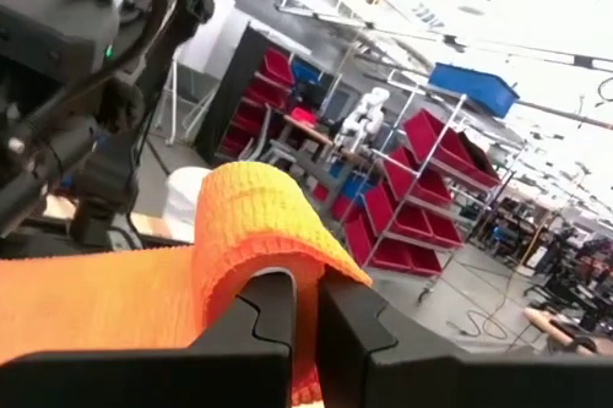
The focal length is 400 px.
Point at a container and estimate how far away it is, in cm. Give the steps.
Pixel: (487, 90)
Edges: (436, 66), (511, 104)
Span in pixels = sqrt((511 - 436)^2 + (104 - 66)^2) = 84 px
Real span ≈ 59.9 cm
Depth = focal length * real span / span in pixels = 400 * 59.9 / 84 = 285.2 cm
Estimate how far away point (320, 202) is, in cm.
375.0
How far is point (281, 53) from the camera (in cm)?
471.5
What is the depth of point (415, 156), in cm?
297.7
